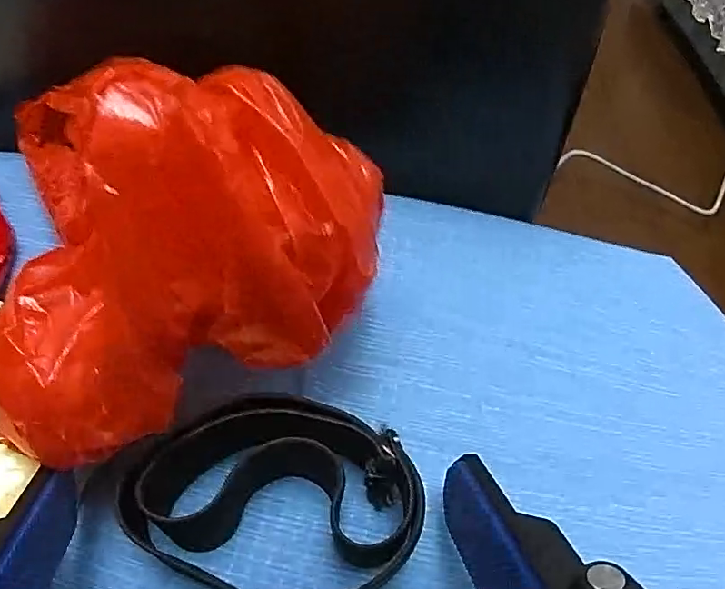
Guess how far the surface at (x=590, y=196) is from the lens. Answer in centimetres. 67.3 centimetres
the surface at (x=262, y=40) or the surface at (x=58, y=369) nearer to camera the surface at (x=58, y=369)
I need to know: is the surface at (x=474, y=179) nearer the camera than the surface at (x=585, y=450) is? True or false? false
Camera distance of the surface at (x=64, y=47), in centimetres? 15.2 centimetres
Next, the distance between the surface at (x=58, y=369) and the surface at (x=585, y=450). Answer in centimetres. 12.8 centimetres
